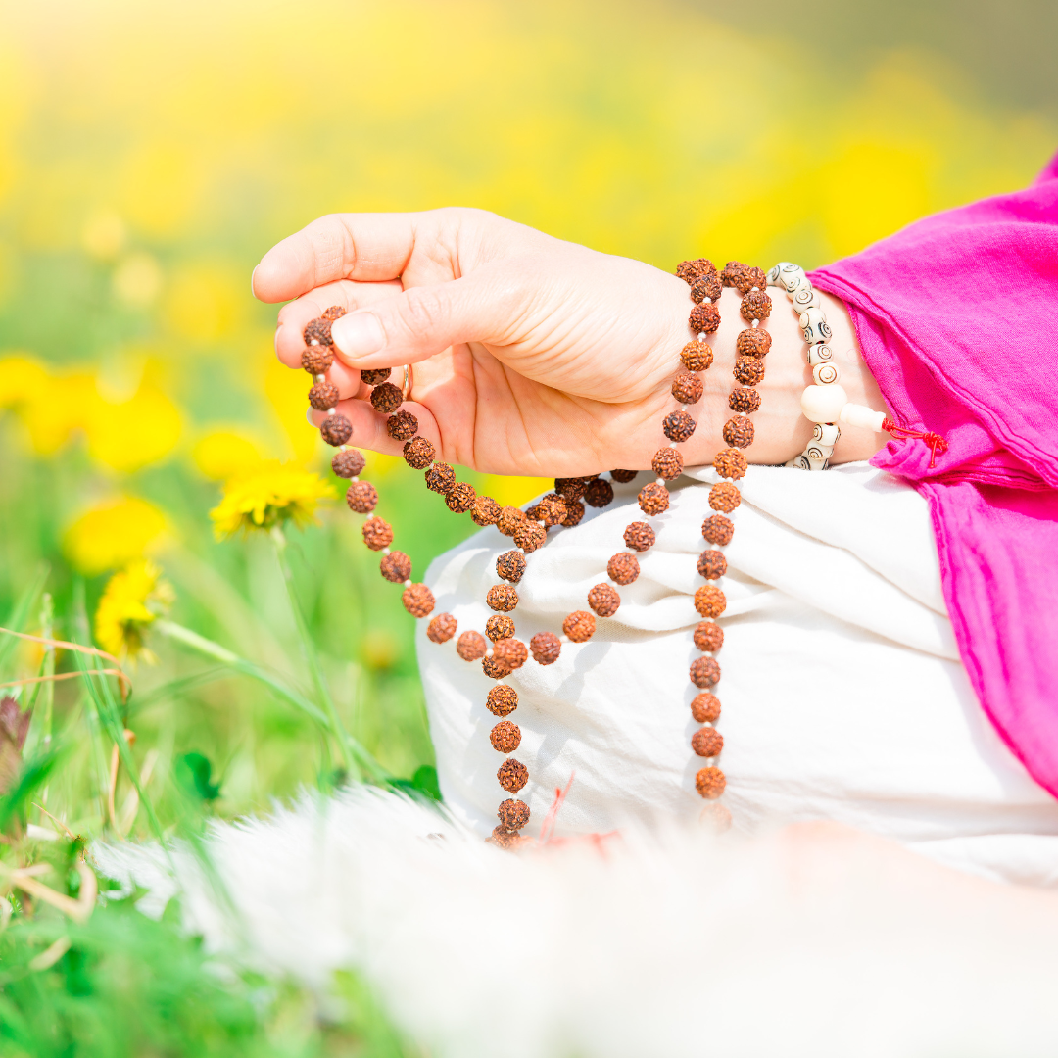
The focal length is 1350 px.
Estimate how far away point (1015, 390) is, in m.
0.34
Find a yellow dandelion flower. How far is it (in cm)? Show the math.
Position in the image: (268, 499)
Endpoints: (210, 515), (326, 483)
Size in pixels = sqrt((326 - 210)^2 + (515 - 483)^2) = 120 px
Physical size ≈ 3.3 cm
Distance from the camera = focal length * physical size / size in pixels = 1350 * 3.3 / 120 = 37.1 cm
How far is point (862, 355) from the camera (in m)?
0.36
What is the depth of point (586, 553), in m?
0.35
